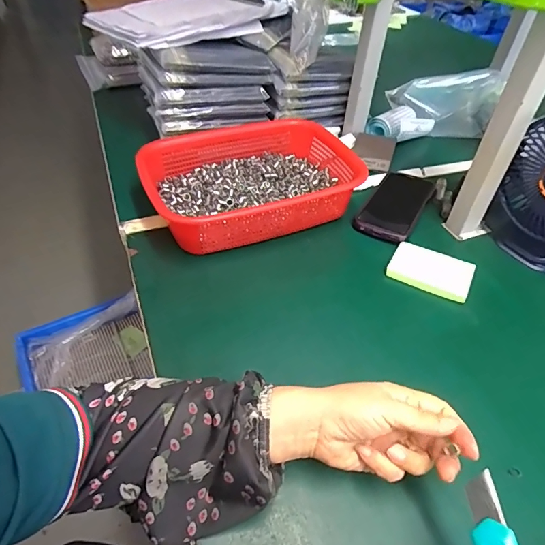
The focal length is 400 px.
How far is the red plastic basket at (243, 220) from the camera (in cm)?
55.9
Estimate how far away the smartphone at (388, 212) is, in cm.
58.8
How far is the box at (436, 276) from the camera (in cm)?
49.6
